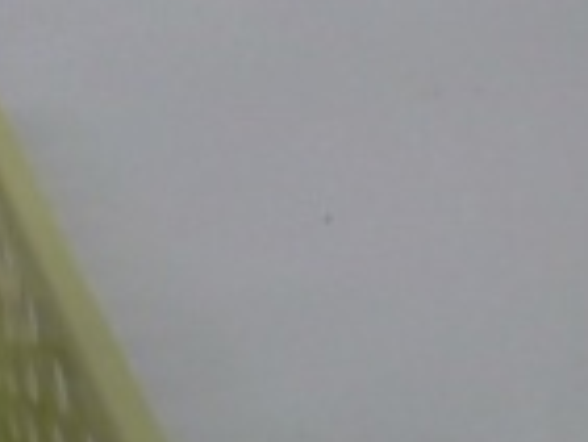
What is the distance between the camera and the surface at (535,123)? 332 millimeters or so.
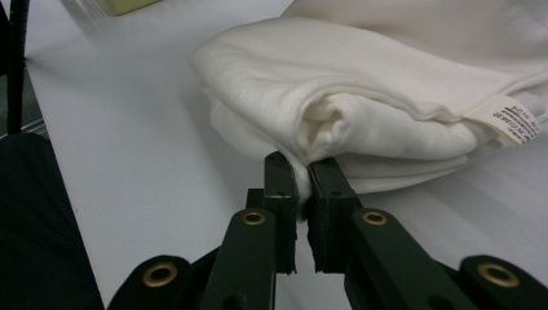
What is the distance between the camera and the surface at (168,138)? 184 millimeters or so.
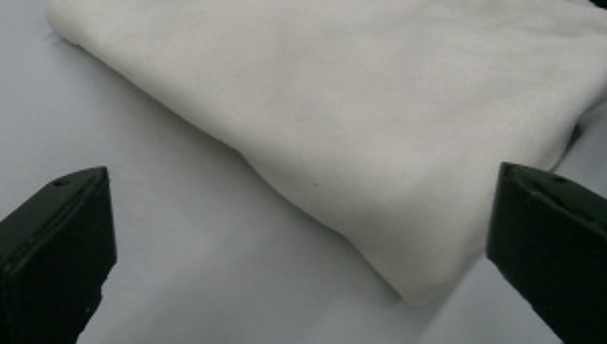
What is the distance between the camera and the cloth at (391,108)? 138 millimeters or so.
